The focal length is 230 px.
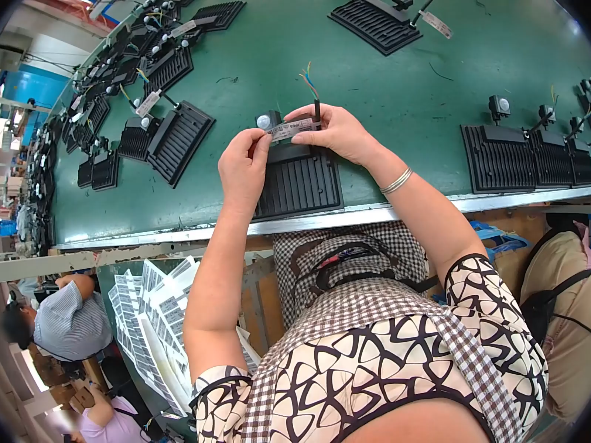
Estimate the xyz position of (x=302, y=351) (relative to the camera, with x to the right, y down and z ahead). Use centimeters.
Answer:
(0.8, 13.4, 20.8)

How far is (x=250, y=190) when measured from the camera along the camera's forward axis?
303 millimetres

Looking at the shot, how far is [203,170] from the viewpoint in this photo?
44.5cm

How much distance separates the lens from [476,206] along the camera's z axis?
304 millimetres

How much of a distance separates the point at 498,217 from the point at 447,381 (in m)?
1.25

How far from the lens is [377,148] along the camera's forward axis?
0.28 metres

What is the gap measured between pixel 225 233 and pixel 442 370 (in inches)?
12.07

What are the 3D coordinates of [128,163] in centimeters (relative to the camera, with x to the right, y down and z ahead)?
(-51.2, -17.9, 54.3)

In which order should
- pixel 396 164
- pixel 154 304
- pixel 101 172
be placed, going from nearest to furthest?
1. pixel 396 164
2. pixel 154 304
3. pixel 101 172

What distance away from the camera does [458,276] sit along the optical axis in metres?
0.23

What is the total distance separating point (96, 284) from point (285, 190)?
97.3cm

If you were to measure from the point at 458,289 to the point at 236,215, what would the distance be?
313mm

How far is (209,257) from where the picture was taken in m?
0.30

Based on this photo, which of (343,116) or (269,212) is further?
(269,212)

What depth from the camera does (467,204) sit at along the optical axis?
31.1 cm

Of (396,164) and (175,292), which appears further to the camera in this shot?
(175,292)

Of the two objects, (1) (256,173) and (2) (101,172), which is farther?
(2) (101,172)

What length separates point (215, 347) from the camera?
254 mm

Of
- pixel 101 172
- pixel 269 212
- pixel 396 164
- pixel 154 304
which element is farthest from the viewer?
pixel 101 172

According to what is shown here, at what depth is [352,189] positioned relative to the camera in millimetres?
368

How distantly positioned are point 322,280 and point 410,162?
276 mm

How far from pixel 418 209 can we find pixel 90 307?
123.5 cm

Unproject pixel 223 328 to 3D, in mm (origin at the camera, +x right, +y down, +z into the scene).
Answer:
(-103, 154, 290)
